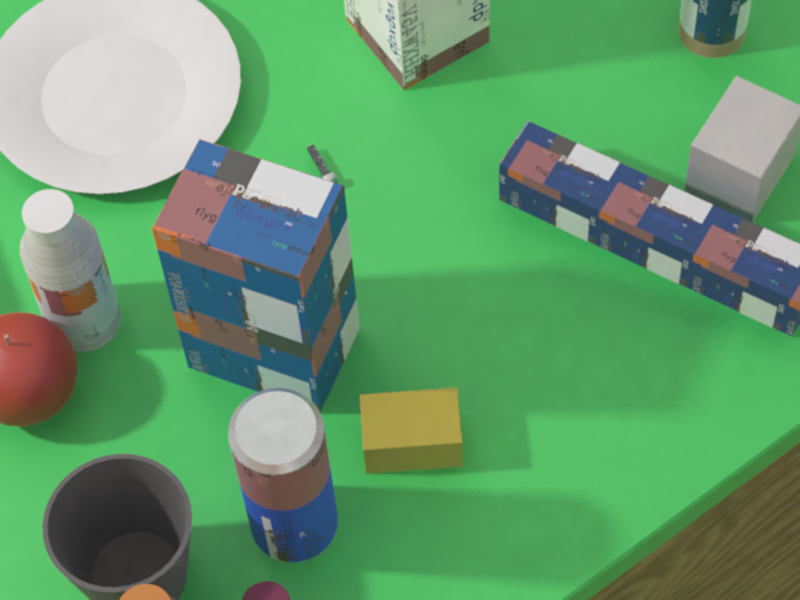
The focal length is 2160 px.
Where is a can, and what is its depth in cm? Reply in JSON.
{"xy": [284, 474], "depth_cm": 118.4}
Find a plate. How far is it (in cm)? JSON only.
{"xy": [113, 90], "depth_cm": 146.5}
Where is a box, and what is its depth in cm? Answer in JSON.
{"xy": [259, 272], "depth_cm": 121.0}
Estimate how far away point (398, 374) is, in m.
1.356
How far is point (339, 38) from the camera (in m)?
1.485
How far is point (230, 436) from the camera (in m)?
1.194
